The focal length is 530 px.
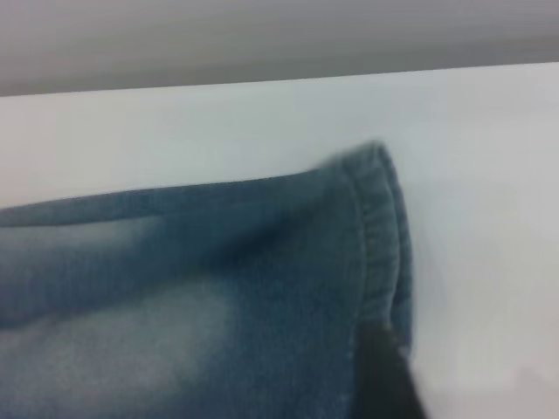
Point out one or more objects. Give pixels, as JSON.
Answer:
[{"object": "leg", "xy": [217, 288]}]

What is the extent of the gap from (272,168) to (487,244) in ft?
0.418

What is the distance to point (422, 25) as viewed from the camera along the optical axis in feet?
1.332

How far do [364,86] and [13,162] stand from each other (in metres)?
0.242

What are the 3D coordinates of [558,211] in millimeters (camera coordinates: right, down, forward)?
(145, -1, 274)

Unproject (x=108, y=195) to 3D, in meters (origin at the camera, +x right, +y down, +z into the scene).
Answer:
(-0.103, -0.012, 0.330)

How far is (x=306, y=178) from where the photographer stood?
1.014 ft

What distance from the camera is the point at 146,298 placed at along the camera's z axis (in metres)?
0.291

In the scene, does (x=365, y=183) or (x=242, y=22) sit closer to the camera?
(x=365, y=183)

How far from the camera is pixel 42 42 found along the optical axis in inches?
16.88

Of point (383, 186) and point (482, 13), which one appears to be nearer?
point (383, 186)

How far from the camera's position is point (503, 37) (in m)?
0.413

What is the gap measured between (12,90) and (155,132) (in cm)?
19.0

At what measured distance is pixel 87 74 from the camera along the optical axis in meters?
0.454

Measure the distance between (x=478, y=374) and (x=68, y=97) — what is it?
32.3cm

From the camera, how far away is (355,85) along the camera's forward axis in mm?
337

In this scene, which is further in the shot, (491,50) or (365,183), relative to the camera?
(491,50)

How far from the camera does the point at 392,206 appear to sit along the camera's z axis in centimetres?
29.1
